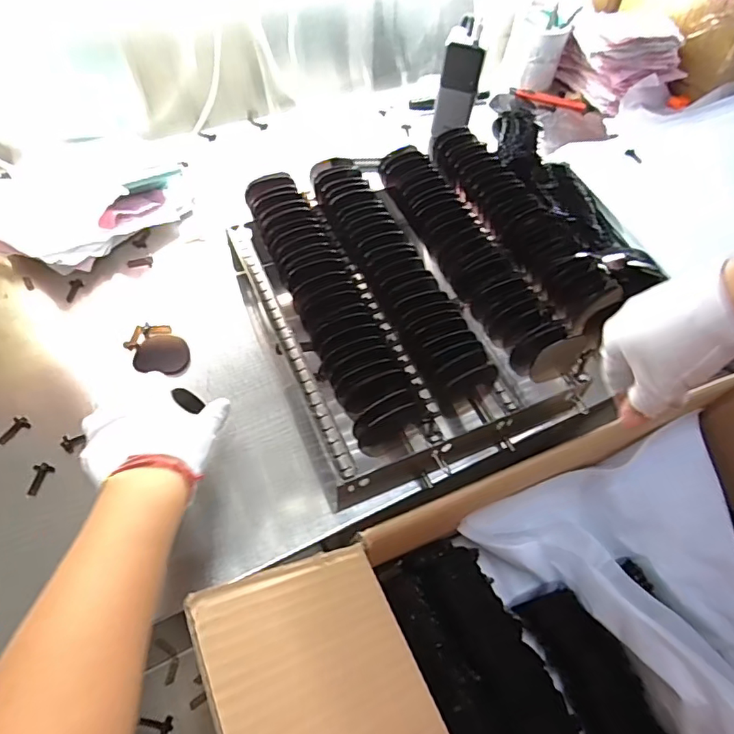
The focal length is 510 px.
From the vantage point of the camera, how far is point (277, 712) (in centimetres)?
25.8

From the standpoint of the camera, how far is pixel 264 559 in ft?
1.322

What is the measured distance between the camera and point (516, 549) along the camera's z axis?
518 mm

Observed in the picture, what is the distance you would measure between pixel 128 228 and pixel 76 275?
0.077 m

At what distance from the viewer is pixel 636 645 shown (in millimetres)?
440

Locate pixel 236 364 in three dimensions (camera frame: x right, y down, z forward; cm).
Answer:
(-13.1, -0.3, 50.9)

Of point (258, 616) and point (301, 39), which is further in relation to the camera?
point (301, 39)

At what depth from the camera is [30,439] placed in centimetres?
45.0

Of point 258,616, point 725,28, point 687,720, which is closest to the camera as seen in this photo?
point 258,616

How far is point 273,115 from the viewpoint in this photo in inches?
29.98

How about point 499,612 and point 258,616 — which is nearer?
point 258,616

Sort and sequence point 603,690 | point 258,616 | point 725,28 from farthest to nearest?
1. point 725,28
2. point 603,690
3. point 258,616

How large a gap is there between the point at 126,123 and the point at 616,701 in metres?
0.914

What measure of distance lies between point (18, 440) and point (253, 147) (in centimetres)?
48.6

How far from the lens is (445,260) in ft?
1.578

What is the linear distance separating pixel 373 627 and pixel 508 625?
0.207m

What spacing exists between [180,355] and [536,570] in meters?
0.427

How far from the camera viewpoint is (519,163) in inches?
27.73

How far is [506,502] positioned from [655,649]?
0.196 m

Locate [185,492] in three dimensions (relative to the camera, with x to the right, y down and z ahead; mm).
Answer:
(-119, 83, 332)

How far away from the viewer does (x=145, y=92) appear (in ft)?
2.528

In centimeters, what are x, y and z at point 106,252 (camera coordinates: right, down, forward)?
(-28.7, -12.6, 56.0)
